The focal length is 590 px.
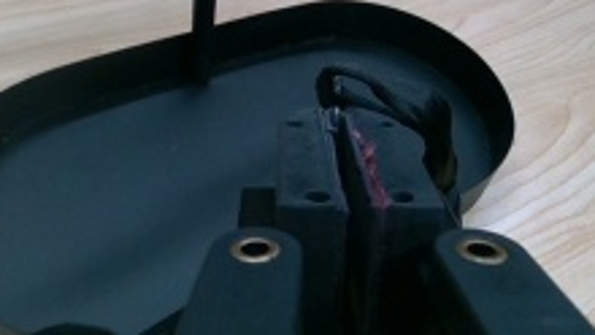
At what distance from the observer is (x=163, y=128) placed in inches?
12.25

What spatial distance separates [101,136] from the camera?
0.988ft

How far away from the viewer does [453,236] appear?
77mm

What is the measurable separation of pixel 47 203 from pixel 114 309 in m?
0.064

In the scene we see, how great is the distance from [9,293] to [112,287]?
1.63 inches

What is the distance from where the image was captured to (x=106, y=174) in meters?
0.287

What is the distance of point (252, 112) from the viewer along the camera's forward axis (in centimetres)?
32.9

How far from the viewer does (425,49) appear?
370 mm

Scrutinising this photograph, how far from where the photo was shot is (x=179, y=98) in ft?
1.070

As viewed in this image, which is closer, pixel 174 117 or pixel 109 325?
pixel 109 325

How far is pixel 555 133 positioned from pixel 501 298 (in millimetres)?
325

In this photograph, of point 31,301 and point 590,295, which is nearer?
point 31,301

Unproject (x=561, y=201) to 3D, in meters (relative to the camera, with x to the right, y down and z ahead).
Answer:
(0.143, 0.018, 0.326)

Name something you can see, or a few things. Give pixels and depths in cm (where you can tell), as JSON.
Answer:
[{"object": "small dark strap", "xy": [407, 114]}, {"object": "black oval tray", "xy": [39, 247], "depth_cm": 25.8}]

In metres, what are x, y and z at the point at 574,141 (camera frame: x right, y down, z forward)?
(0.166, -0.016, 0.358)

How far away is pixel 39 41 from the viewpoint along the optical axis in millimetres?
343

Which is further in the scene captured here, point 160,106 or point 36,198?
point 160,106

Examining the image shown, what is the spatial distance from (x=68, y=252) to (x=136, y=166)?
5.5 centimetres
